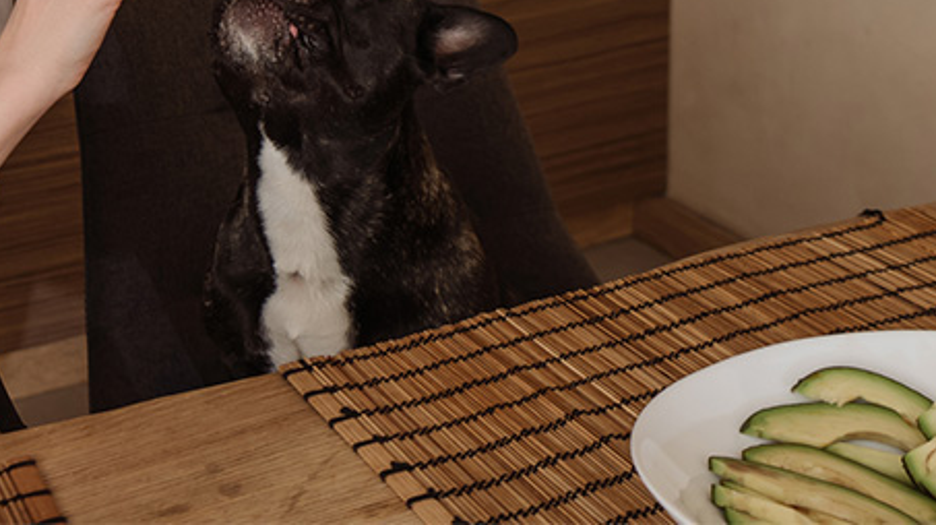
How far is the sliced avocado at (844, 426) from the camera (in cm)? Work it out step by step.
Edge pixels: (739, 430), (927, 438)
Actual size ≈ 9.4 cm
Size in the image = √((927 - 739)² + (438 - 430)²) = 188 px
Focal length ≈ 1530 px
Depth = focal length · actual size / size in the image = 1530 · 9.4 / 188 = 76.5 cm
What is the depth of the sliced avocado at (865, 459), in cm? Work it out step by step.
Edge pixels: (824, 448), (911, 481)
Actual size ≈ 4.5 cm
Size in the image = √((911 - 824)² + (481 - 448)²) = 93 px
Depth = focal length · actual size / size in the image = 1530 · 4.5 / 93 = 74.0 cm
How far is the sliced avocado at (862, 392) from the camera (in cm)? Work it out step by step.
Edge pixels: (800, 379), (931, 407)
Actual size ≈ 6.9 cm
Size in the image = √((931 - 800)² + (407 - 379)²) = 134 px
Depth = focal length · actual size / size in the image = 1530 · 6.9 / 134 = 78.8 cm
